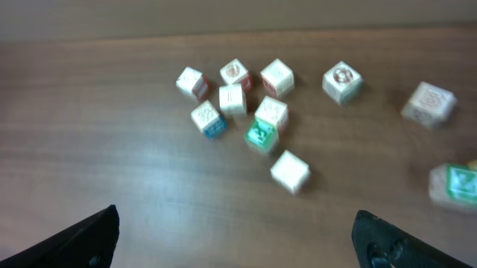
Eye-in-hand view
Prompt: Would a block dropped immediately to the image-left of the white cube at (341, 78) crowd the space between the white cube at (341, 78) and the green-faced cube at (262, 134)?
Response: yes

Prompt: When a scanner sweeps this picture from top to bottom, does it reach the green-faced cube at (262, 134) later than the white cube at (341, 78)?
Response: yes

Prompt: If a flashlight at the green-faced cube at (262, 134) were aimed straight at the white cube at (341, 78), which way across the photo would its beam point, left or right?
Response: right

